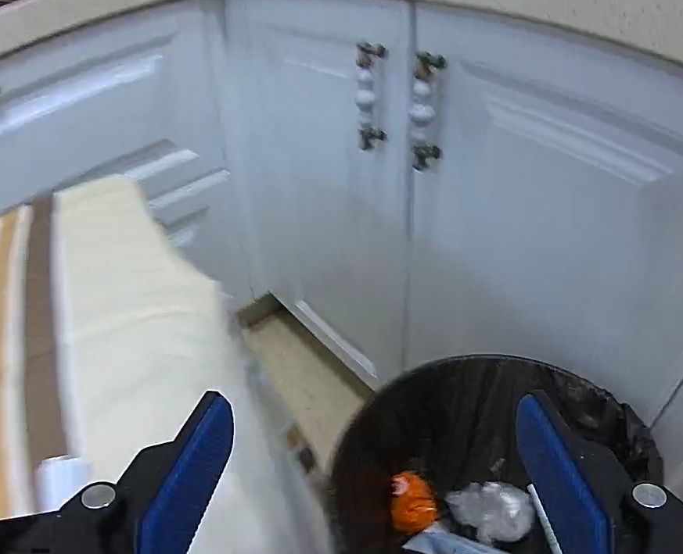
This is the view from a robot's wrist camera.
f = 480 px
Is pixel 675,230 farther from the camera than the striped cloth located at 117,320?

Yes.

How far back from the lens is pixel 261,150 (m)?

0.760 metres.

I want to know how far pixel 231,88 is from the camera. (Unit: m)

0.732 metres.

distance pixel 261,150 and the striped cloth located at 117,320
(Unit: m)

0.565 metres.

